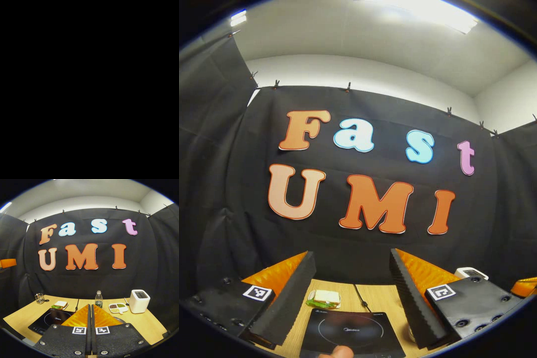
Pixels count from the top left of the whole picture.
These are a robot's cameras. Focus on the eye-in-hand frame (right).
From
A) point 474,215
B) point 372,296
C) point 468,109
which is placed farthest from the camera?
point 468,109

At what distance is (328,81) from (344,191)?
2146 mm

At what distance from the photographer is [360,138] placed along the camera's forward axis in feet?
2.906

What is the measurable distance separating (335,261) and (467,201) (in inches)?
36.11

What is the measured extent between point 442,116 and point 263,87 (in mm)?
1462

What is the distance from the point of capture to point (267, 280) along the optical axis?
0.075m

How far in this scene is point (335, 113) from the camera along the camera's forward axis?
920 mm

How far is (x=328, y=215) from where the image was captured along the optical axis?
2.499 ft

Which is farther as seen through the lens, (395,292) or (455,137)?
(455,137)

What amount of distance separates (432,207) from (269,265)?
3.452 feet

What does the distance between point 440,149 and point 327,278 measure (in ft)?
3.732

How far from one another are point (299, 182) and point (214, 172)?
0.477 metres

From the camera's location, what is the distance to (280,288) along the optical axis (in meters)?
0.069

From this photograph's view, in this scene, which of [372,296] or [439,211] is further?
[439,211]

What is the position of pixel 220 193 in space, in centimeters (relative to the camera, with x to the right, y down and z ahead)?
(-71.5, 8.6, 59.5)

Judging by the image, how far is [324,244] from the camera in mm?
740

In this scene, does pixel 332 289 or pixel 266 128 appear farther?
pixel 266 128

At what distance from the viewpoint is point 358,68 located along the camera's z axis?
203.9 centimetres

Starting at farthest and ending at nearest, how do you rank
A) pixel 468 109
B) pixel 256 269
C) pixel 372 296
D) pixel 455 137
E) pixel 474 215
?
pixel 468 109
pixel 455 137
pixel 474 215
pixel 256 269
pixel 372 296

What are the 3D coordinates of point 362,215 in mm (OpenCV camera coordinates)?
(25, 209, 780)

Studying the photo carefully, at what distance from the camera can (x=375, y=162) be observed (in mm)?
853

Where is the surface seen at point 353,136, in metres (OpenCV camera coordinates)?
(-0.025, -0.279, 0.888)

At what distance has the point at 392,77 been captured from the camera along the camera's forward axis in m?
2.073
